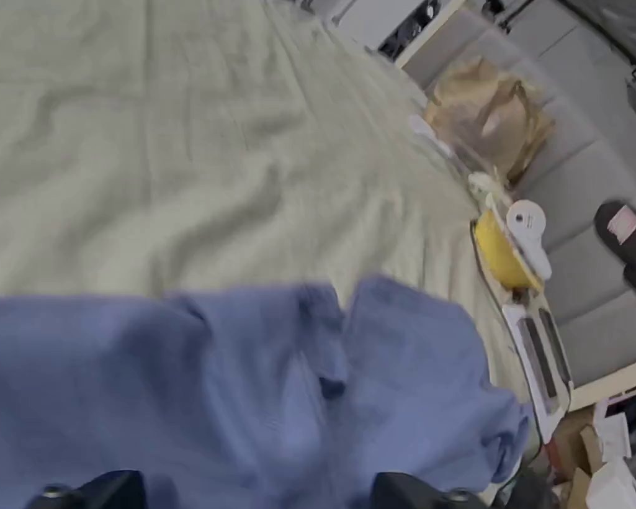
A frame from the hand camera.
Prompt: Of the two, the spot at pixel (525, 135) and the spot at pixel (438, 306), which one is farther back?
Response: the spot at pixel (525, 135)

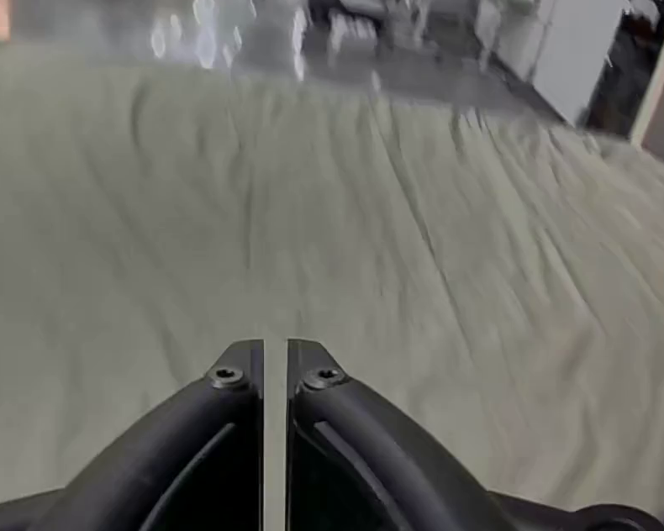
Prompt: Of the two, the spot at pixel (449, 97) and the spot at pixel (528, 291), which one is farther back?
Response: the spot at pixel (449, 97)

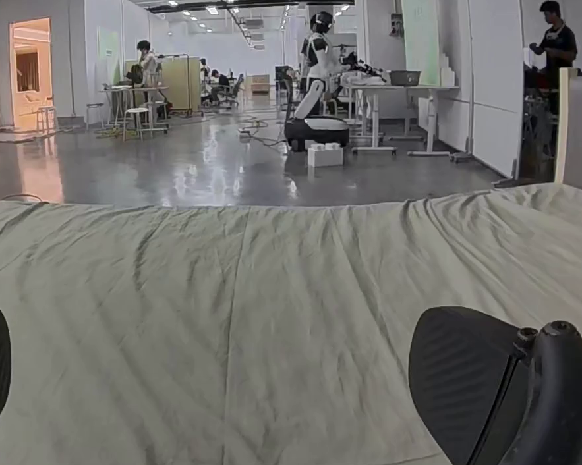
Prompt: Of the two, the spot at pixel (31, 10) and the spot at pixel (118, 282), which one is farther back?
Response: the spot at pixel (31, 10)

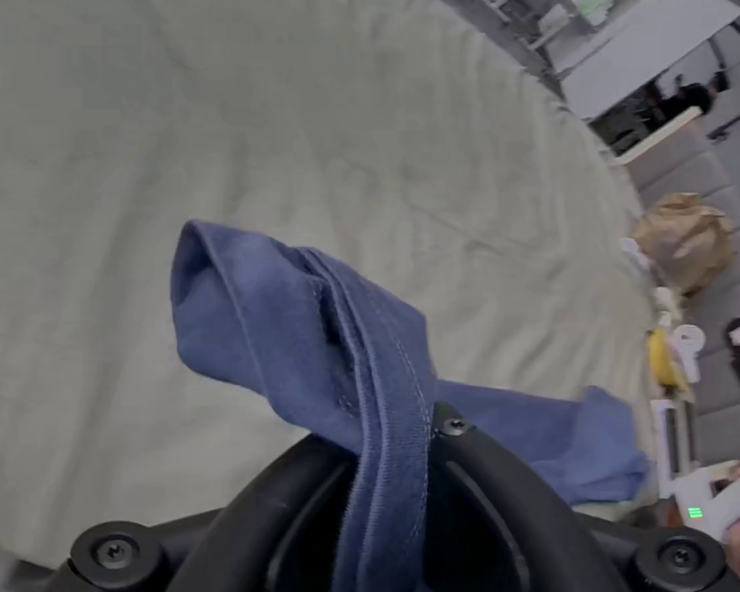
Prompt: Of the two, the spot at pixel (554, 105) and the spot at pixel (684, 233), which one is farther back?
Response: the spot at pixel (554, 105)

